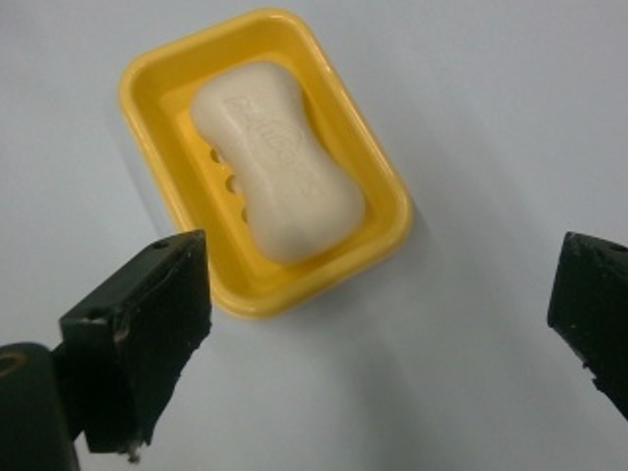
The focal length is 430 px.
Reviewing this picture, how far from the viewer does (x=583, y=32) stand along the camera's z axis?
9.89 inches

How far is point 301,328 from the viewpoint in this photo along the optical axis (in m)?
0.20

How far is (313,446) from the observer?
19.3 cm

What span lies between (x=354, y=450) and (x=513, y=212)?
14.4 centimetres

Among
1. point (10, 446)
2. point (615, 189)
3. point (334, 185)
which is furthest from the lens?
point (615, 189)

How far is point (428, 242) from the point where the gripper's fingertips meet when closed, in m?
0.11

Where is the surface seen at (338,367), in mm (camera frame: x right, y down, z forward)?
(12, 63, 201)

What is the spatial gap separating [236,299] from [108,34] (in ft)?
0.56

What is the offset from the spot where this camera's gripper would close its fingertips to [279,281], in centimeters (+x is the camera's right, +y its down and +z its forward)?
(-2.9, 1.4, 7.4)

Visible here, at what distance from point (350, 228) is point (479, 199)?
8.8 cm

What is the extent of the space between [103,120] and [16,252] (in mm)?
76

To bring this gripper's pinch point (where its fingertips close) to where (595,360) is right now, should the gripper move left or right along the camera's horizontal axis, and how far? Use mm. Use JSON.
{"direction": "right", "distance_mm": 39}

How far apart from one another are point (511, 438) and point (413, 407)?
0.05m

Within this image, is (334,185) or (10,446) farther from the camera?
(334,185)

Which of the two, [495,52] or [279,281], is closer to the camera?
[279,281]

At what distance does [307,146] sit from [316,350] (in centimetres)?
9.5

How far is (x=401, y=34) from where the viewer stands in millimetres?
245

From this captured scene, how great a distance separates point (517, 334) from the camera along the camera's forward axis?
0.682 feet

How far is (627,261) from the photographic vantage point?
0.07 m

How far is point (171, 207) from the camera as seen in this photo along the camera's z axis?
0.18 metres

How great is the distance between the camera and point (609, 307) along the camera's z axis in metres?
0.07

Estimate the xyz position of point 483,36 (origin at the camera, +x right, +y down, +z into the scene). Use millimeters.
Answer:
(101, -119, 247)

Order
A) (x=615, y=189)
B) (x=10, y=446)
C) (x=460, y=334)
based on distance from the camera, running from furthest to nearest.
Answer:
1. (x=615, y=189)
2. (x=460, y=334)
3. (x=10, y=446)

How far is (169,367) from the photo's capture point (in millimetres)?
74

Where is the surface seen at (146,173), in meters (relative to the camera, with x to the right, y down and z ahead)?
(-0.084, -0.031, 0.221)

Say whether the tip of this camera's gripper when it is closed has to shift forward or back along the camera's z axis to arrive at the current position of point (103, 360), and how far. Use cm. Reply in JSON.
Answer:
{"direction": "back", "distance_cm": 5.1}
